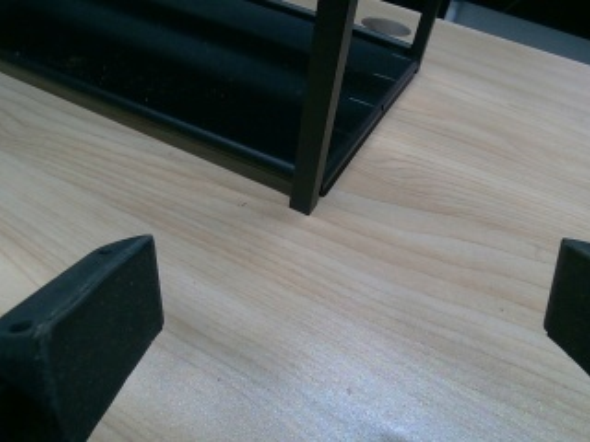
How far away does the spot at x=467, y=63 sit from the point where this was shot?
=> 45.5 cm
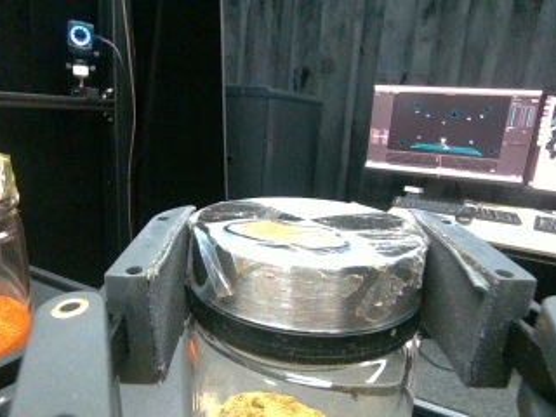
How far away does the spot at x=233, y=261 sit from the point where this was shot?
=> 7.5 cm
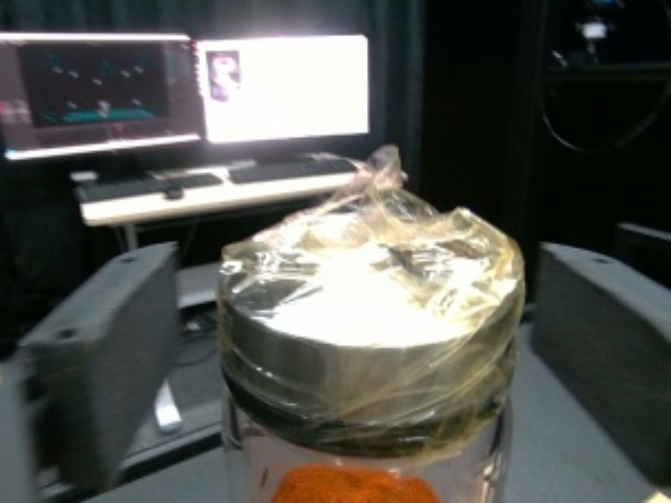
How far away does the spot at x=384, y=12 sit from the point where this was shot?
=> 226.0 cm
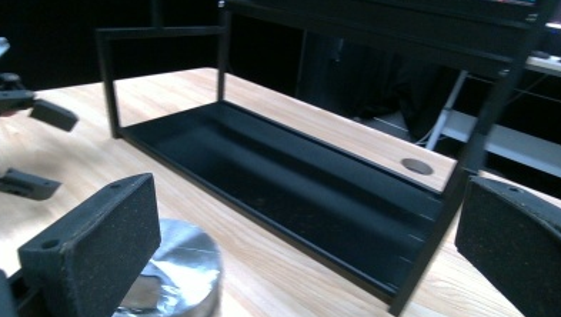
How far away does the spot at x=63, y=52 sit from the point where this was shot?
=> 103.6 cm
